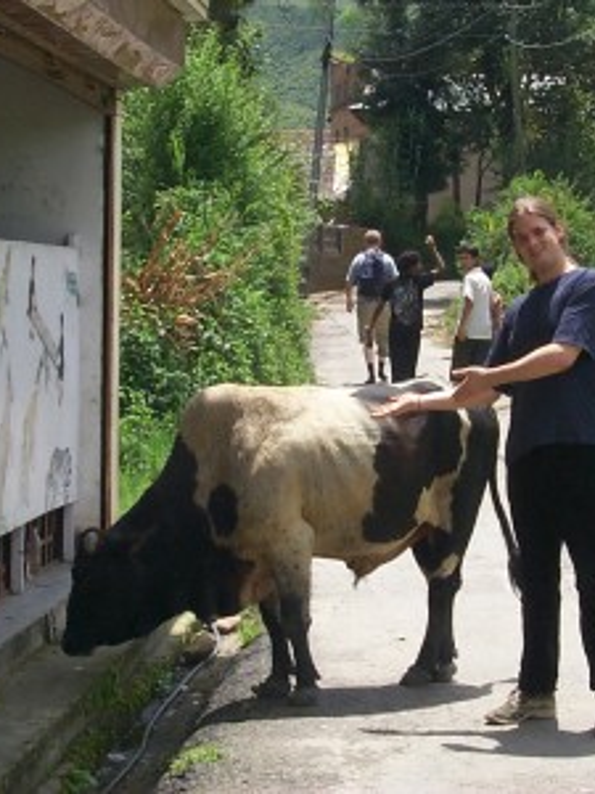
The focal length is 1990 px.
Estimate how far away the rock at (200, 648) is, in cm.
1136.7
